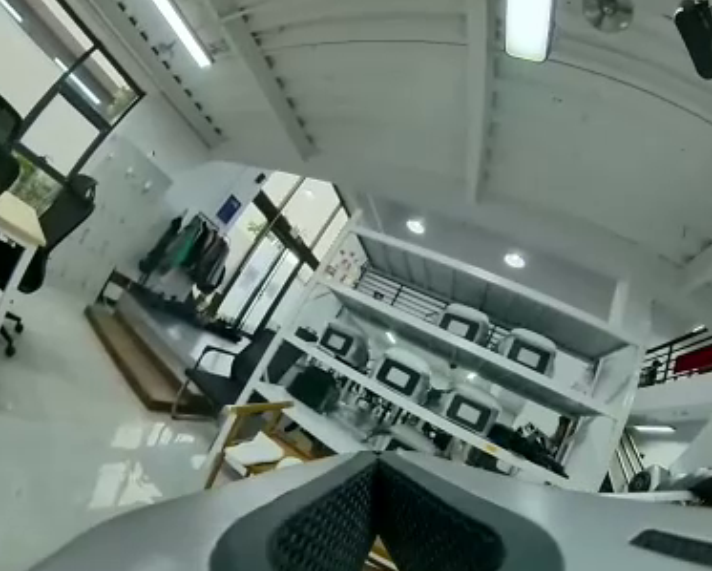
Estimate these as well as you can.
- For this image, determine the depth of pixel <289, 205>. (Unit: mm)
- The camera is 6108 millimetres from pixel <289, 205>.
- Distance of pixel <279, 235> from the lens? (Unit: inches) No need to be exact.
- Estimated at 243 inches.
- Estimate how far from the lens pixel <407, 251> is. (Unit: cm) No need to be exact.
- It's about 179 centimetres away.
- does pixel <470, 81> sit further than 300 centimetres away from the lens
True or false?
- false
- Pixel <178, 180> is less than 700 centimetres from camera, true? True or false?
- true
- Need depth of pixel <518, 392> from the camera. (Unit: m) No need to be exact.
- Pixel <518, 392> sits about 1.74 metres away.
